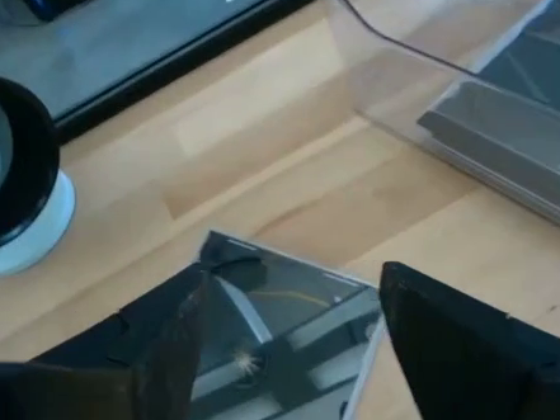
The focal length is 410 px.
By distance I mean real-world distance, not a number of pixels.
The Euclidean distance from the spot at (486, 160) to the spot at (346, 136) measures 92mm.
The Euclidean distance from the spot at (362, 0) to the spot at (8, 193) measures 331mm.
The Euclidean distance from the spot at (381, 60) to the spot at (287, 177) measures 124mm.
In this image, the depth of the spot at (381, 60) is roughly 326mm.
In this image, the depth of the spot at (8, 193) is roughly 269mm.
Seen from the camera, of the spot at (362, 0) and the spot at (287, 177) the further one is the spot at (362, 0).
Looking through the camera, the spot at (0, 95) is about 238mm away.
Checking the spot at (486, 160) against the spot at (346, 136), the one with less depth is the spot at (486, 160).
